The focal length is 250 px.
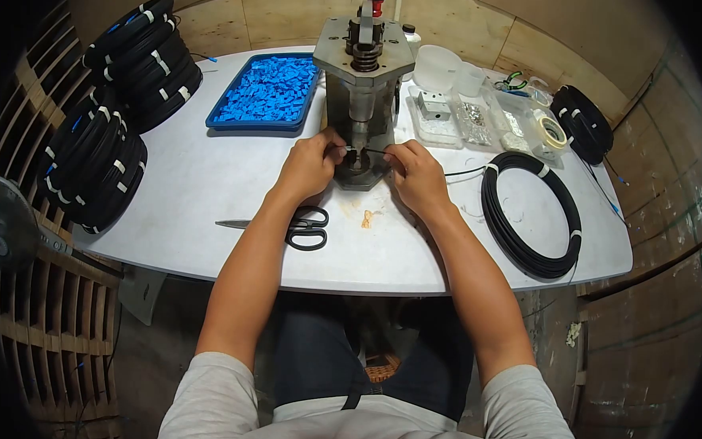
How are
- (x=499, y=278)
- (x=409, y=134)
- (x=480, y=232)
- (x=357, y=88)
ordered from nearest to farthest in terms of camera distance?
(x=357, y=88), (x=499, y=278), (x=480, y=232), (x=409, y=134)

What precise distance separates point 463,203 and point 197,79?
0.80 metres

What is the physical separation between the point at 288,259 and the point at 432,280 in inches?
9.06

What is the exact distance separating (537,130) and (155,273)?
162.9 centimetres

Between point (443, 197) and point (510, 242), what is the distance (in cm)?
16.3

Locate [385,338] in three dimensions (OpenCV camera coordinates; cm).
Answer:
(14.9, 51.4, 96.6)

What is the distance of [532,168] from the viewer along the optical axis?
0.47 m

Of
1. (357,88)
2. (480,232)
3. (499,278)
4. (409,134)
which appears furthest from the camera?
(409,134)

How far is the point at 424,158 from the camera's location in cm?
35.0

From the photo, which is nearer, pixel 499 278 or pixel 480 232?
pixel 499 278

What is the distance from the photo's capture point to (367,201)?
42.7cm

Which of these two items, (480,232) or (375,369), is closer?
(480,232)

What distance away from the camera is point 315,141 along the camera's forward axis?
13.78 inches

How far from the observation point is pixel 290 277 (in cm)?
36.2

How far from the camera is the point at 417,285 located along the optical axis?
363 millimetres

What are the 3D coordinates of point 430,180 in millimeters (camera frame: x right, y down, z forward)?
(120, -59, 355)

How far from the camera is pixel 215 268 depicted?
355mm

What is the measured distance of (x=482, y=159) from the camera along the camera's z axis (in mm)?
483

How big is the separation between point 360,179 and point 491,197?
250 millimetres

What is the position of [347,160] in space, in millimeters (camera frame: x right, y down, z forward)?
(-6, -107, 439)

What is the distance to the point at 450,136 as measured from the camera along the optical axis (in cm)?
50.2

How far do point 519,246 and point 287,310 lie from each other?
0.46m
